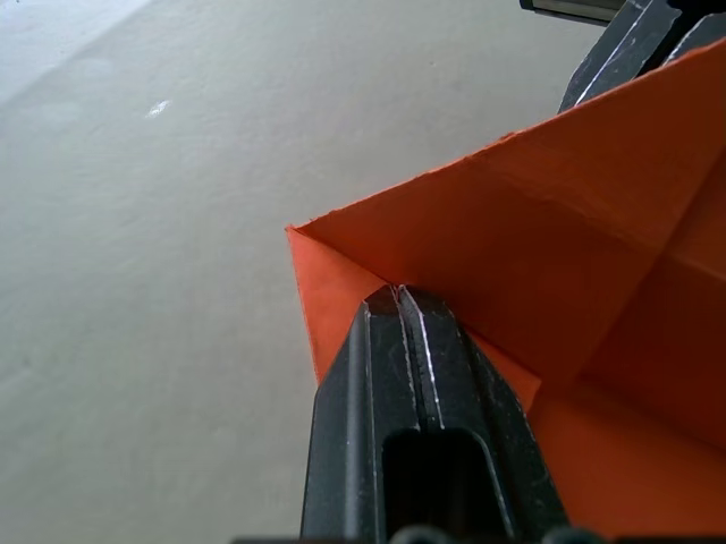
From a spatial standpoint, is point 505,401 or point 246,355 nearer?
point 505,401

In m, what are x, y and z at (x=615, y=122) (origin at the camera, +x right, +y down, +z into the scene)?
(0.035, -0.021, 0.062)

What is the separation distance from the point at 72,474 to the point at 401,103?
139mm

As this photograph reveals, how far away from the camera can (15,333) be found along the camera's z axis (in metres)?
0.099

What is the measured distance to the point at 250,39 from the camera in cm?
17.8

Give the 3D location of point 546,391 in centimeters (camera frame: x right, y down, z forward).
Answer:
(3.8, 2.5, 9.2)

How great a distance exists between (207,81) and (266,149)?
4.5 cm

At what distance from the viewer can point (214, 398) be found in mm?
92

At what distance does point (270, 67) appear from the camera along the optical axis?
0.167 m

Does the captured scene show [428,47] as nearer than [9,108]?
No

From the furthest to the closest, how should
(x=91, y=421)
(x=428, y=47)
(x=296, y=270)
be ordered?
(x=428, y=47)
(x=296, y=270)
(x=91, y=421)

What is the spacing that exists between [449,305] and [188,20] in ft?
0.555

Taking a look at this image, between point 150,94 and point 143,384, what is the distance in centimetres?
10.8

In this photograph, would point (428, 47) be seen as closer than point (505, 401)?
No

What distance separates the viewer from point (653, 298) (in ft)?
0.239

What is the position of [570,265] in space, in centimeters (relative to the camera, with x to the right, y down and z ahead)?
(3.5, -0.1, 7.6)

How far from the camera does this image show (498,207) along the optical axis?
0.249 feet

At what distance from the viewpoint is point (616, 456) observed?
0.086 metres

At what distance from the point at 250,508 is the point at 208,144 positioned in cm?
10.6

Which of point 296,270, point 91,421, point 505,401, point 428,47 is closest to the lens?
point 505,401

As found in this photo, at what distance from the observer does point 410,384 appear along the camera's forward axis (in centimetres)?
6.3

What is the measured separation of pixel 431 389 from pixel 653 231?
0.042 metres

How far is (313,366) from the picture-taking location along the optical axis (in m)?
0.096
